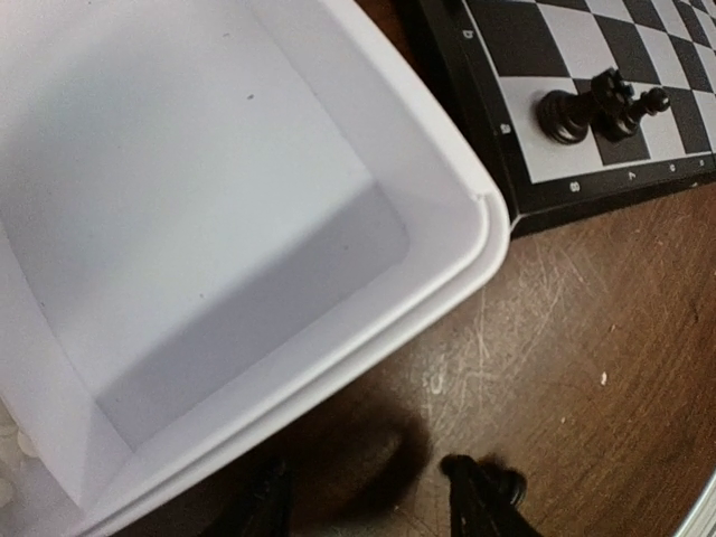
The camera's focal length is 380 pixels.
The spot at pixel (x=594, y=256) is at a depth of 12.0 cm.
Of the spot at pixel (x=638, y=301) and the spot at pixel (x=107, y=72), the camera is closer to the spot at pixel (x=107, y=72).
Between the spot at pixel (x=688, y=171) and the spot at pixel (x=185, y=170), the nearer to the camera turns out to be the spot at pixel (x=185, y=170).
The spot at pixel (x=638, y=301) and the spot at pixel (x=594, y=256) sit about 3.2 cm from each other.
